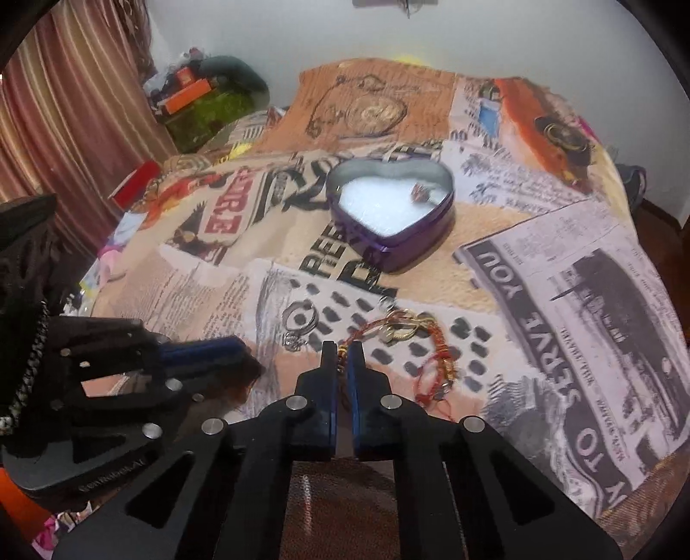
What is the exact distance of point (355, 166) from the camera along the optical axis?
0.21 m

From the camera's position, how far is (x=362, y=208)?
0.19 m

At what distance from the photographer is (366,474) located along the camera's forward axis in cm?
9.6

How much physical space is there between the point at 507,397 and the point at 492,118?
21.45 inches

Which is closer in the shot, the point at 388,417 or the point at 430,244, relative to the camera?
the point at 388,417

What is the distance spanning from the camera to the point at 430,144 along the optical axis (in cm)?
33.1

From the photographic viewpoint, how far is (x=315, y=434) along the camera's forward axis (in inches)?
2.69

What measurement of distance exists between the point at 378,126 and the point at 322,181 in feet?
0.97

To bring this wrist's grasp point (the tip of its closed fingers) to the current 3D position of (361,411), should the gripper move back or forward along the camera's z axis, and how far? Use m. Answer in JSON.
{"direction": "back", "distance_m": 0.054}

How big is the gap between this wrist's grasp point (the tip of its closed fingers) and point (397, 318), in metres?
0.04

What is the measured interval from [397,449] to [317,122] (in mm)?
573

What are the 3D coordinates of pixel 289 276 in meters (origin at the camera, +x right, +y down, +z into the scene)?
(-0.032, -0.006, 0.179)

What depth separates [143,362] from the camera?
0.347 feet

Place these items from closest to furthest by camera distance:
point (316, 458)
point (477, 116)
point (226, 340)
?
point (316, 458)
point (226, 340)
point (477, 116)

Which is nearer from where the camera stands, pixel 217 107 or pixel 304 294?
pixel 304 294

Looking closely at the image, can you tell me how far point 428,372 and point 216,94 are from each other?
1.71 m

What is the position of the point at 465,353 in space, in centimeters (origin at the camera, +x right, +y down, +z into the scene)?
(7.0, 3.7, 12.9)

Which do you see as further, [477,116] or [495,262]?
[477,116]

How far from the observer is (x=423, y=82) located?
472 mm

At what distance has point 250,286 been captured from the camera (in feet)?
0.58

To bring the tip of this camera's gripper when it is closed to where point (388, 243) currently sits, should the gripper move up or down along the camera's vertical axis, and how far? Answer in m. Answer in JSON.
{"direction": "up", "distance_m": 0.062}

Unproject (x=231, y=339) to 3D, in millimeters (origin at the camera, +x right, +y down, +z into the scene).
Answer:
(-57, 30, 135)

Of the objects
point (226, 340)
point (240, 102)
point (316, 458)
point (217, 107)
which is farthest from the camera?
point (240, 102)

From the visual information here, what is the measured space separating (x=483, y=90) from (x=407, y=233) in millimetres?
660

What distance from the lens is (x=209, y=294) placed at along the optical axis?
0.20 meters

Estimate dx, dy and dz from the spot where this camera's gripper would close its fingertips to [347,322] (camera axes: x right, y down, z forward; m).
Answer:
(0.006, -0.014, 0.026)

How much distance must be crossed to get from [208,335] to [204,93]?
157.7 cm
